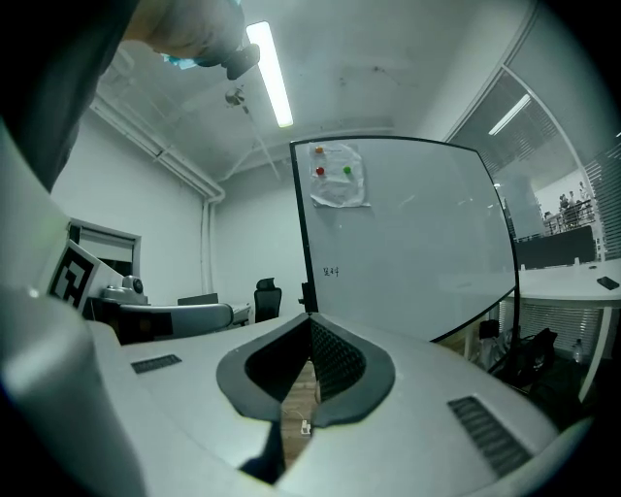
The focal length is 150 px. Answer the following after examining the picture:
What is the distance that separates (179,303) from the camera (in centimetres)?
149.6

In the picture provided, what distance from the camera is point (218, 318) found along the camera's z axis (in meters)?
0.117

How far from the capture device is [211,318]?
110 mm

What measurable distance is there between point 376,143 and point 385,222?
374mm

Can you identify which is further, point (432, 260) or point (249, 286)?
point (249, 286)

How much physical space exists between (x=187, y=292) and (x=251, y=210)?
5.861 feet

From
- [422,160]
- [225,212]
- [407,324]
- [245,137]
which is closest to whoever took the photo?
[407,324]

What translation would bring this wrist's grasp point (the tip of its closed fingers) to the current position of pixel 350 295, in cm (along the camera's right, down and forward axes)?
(13.5, 10.6, 34.0)

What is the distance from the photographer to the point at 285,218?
250.9cm

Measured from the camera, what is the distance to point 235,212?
8.524 feet

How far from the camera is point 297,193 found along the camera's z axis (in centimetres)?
50.6

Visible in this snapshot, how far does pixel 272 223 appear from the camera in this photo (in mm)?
2514

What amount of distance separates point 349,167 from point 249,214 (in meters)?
2.439

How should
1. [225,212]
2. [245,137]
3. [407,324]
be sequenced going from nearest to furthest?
[407,324], [245,137], [225,212]

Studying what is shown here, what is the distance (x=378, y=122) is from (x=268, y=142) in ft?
6.992

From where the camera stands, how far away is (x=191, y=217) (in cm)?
213.7

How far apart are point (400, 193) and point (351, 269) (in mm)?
349

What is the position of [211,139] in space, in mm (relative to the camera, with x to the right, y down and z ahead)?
(-1735, -1855, 1939)

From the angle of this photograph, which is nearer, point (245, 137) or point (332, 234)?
point (332, 234)

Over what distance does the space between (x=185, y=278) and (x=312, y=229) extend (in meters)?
2.482

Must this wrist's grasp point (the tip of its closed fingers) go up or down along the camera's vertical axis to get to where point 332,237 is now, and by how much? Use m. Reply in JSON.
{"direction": "up", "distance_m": 0.080}

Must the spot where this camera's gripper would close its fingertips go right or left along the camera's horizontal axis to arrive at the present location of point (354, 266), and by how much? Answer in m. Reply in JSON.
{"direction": "right", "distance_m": 0.149}

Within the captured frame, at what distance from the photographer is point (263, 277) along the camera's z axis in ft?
7.789

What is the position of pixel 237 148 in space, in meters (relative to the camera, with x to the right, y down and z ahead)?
(-1.380, -1.838, 2.303)

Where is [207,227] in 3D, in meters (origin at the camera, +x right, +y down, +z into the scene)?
(-1.954, -0.340, 2.437)

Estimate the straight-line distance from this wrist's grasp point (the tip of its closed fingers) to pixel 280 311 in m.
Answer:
2.437
